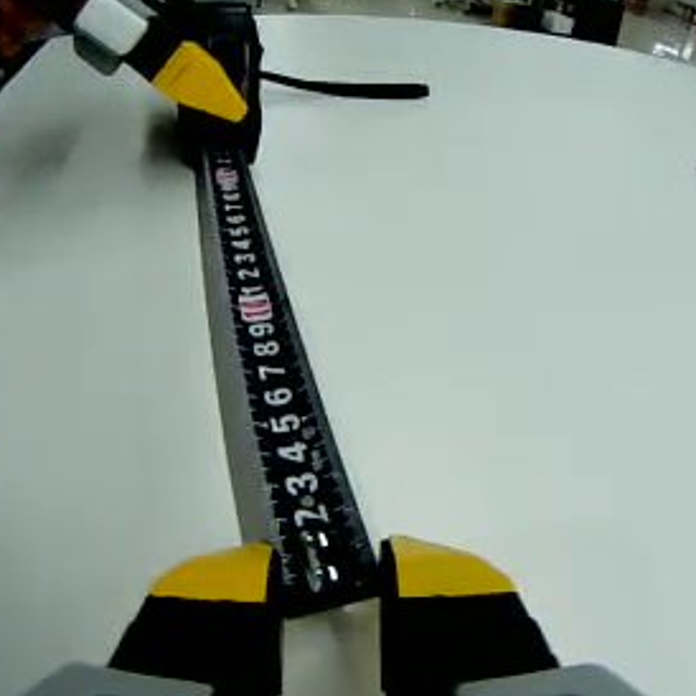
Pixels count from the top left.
**What gripper opening do I need for the black tape measure at pixel (295, 501) (cm)? A rough figure will do. Digits only.**
3

